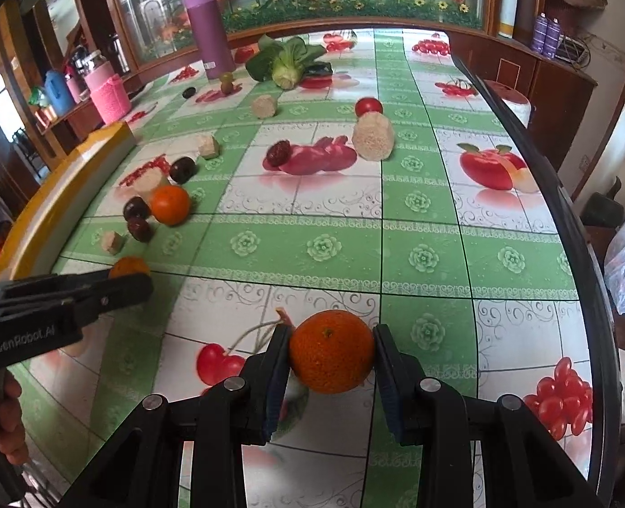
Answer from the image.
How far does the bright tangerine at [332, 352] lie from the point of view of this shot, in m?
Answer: approximately 0.093 metres
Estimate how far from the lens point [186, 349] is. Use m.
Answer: approximately 0.154 metres
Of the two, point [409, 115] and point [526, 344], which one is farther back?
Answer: point [409, 115]
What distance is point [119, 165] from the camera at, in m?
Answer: approximately 0.314 metres
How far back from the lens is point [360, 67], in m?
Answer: approximately 0.386 metres
